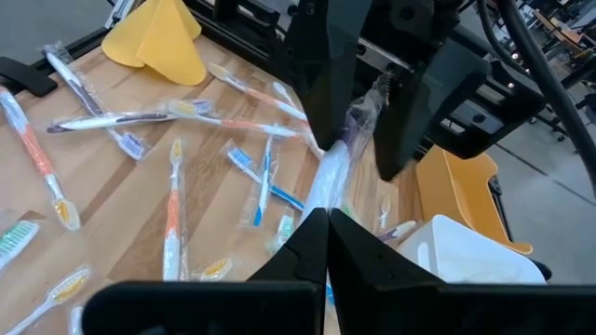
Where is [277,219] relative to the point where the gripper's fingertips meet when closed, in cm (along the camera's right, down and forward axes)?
(-3.6, 4.2, 26.2)

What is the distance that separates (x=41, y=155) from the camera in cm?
28.5

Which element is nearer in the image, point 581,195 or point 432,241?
point 432,241

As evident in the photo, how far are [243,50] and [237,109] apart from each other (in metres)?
0.138

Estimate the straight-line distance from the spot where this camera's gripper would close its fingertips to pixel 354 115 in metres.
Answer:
0.047

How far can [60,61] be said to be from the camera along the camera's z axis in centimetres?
35.4

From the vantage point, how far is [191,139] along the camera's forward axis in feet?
1.251

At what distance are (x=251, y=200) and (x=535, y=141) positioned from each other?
4.450m

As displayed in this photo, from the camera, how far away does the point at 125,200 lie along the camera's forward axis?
0.992 ft

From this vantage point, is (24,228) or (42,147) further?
(42,147)

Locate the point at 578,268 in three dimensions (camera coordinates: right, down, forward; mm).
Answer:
(2247, 794, 2402)

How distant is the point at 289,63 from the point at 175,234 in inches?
8.56

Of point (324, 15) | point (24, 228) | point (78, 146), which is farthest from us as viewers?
point (78, 146)

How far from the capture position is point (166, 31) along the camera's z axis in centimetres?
39.8

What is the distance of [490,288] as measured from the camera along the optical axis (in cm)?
3.5

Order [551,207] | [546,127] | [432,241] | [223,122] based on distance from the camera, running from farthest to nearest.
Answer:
[546,127] > [551,207] > [223,122] > [432,241]

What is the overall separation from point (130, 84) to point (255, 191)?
21.3 cm

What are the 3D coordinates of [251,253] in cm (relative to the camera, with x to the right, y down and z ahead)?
(-5.1, 9.2, 33.1)

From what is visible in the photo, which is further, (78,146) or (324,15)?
(78,146)

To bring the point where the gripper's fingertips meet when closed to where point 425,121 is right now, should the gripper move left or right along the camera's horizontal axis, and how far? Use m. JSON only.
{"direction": "right", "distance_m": 0.041}

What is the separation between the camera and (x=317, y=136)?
0.390 feet

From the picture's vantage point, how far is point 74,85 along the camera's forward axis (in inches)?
13.48

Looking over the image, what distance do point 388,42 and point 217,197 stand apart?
0.260 m

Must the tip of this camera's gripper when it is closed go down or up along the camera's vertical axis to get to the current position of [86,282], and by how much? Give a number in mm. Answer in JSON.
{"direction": "down", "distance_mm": 75}

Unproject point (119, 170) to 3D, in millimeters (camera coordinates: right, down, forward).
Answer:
(-189, 1, 317)

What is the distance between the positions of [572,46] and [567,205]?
8.515ft

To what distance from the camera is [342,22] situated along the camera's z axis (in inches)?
4.96
